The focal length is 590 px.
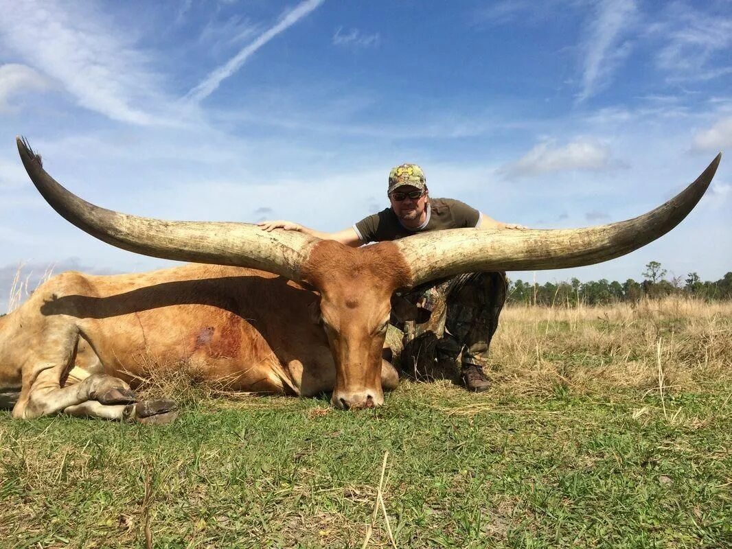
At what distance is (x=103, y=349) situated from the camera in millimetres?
5008

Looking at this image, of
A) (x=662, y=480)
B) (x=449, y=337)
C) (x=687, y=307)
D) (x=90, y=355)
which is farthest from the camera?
(x=687, y=307)

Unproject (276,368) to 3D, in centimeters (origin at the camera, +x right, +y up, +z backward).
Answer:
(-78, -82, -511)

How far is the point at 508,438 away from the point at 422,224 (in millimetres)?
3190

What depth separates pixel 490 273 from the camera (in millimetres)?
5730

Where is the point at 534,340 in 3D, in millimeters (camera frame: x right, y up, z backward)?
(2172, -854, -7551)

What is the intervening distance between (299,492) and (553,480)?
1.16 m

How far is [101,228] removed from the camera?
4867 millimetres

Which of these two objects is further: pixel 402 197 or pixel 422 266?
pixel 402 197

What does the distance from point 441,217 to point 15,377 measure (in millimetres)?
4242

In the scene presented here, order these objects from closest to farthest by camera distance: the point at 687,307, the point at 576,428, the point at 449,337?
1. the point at 576,428
2. the point at 449,337
3. the point at 687,307

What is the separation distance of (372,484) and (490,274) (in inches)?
138

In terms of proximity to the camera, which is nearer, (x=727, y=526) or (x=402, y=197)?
(x=727, y=526)

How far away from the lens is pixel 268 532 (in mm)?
2229

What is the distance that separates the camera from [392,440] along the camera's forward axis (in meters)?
3.30

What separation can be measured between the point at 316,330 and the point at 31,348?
235cm

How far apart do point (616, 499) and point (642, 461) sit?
546mm

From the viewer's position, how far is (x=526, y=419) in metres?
3.80

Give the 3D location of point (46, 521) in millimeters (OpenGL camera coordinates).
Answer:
(-1252, -970, -2295)

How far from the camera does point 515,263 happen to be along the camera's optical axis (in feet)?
16.1

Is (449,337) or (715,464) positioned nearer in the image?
(715,464)

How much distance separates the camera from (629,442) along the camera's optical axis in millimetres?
3191

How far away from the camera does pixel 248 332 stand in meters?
5.16
